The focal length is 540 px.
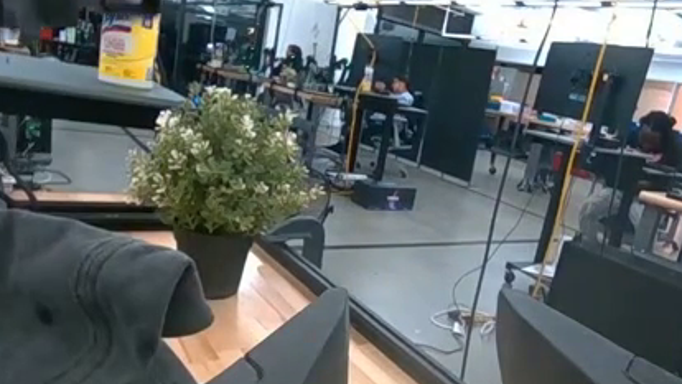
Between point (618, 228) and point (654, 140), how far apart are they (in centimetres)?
74.5

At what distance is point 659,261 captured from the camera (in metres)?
2.375

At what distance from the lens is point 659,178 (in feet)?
7.833

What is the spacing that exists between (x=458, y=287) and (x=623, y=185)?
3.612 ft

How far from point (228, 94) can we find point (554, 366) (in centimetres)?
51.5

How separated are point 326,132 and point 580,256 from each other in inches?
105.57

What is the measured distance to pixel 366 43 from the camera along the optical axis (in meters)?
4.574

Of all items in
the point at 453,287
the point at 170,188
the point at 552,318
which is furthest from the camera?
the point at 453,287

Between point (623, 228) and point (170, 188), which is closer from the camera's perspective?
point (170, 188)

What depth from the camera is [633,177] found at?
2.460 m

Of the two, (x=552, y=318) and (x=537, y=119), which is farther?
(x=537, y=119)

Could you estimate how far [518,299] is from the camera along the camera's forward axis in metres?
0.095

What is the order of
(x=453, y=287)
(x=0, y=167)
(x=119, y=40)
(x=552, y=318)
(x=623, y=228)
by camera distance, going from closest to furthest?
1. (x=552, y=318)
2. (x=0, y=167)
3. (x=119, y=40)
4. (x=623, y=228)
5. (x=453, y=287)

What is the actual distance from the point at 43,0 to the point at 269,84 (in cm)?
475.8

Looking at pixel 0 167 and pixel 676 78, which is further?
pixel 676 78

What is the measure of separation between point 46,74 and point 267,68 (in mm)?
4118

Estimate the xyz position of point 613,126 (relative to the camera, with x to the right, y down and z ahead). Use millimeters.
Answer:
(1310, -317, 2487)

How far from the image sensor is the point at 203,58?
499.1cm

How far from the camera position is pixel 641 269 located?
227.4cm

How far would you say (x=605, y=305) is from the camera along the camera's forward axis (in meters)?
2.363

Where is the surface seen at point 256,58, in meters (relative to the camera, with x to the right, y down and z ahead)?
(-0.773, -1.229, 5.075)

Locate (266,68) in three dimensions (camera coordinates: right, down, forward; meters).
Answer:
(-0.683, -1.139, 5.072)

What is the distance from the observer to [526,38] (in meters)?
4.779
